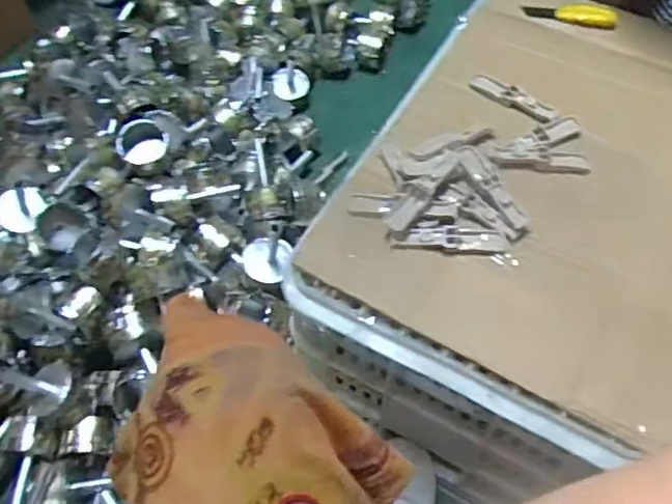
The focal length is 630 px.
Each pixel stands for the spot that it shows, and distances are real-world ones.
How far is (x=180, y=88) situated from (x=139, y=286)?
1.291ft

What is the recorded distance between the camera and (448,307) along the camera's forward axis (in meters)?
0.54

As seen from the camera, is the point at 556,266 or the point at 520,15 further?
the point at 520,15

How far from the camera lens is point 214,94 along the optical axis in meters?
0.99

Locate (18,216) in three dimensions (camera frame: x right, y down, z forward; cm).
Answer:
(-38.7, -4.4, 76.9)

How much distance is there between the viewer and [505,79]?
27.25 inches

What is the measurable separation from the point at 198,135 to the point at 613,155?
529 mm

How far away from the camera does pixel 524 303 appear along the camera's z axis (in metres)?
0.54

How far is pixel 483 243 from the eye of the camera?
22.08 inches

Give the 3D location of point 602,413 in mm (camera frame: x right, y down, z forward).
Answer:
(209, 126, 495)

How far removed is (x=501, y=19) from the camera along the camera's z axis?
0.75 metres

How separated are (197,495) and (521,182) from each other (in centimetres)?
41.3

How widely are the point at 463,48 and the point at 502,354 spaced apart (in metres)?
0.37

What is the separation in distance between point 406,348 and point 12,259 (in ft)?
1.61

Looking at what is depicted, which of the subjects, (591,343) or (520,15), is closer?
(591,343)

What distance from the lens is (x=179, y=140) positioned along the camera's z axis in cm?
84.9

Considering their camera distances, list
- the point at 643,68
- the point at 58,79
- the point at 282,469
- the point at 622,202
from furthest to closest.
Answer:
the point at 58,79, the point at 643,68, the point at 622,202, the point at 282,469

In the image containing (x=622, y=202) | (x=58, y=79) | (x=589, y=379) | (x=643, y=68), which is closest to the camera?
(x=589, y=379)

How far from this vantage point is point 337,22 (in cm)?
115.3

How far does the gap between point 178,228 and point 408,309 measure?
1.093 ft

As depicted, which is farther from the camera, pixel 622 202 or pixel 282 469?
pixel 622 202

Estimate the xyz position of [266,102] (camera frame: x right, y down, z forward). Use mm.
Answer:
(-115, -246, 1037)

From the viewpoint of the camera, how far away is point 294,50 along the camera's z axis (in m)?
1.09
